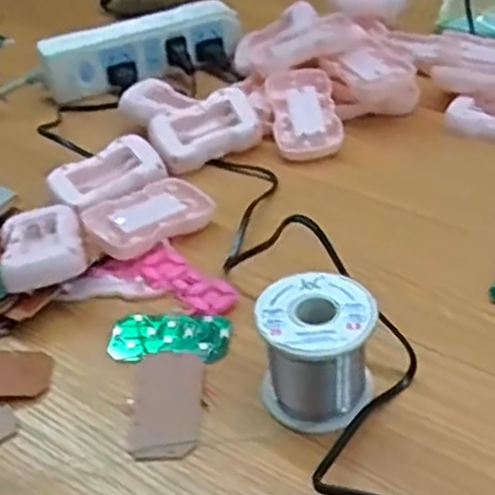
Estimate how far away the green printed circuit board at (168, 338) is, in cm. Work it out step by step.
Endpoints: (108, 337), (231, 337)
Physical size ~ 7.6 cm
Apparent size = 231 - 108 = 123 px
Focal length ~ 730 px
Distance = focal length * physical size / apparent size = 730 * 7.6 / 123 = 45.1 cm
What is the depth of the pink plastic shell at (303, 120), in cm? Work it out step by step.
Endpoints: (294, 69), (313, 160)
Physical size ~ 7.8 cm
Apparent size = sqrt((313 - 294)**2 + (160 - 69)**2) = 93 px
Distance = focal length * physical size / apparent size = 730 * 7.8 / 93 = 61.2 cm
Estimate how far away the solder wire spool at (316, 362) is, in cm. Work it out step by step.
Endpoints: (316, 271), (316, 433)
Physical size ~ 8.8 cm
Apparent size = 433 - 271 = 162 px
Distance = focal length * physical size / apparent size = 730 * 8.8 / 162 = 39.7 cm
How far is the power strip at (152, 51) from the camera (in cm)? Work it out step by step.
Endpoints: (41, 75), (242, 26)
Physical size ~ 19.3 cm
Apparent size = sqrt((242 - 41)**2 + (75 - 26)**2) = 207 px
Distance = focal length * physical size / apparent size = 730 * 19.3 / 207 = 68.1 cm
